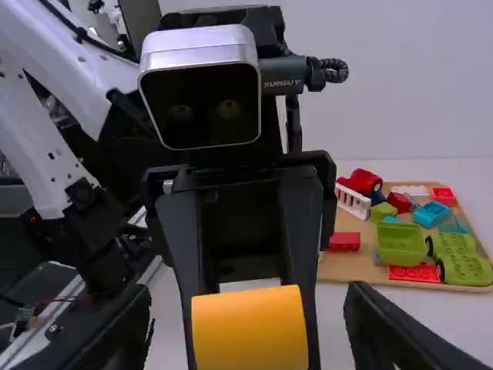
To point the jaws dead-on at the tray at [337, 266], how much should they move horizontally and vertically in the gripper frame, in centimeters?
right: 13.8, down: 24.0
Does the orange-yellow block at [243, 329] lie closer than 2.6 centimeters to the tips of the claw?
yes
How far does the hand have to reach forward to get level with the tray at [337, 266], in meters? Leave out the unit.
0.299
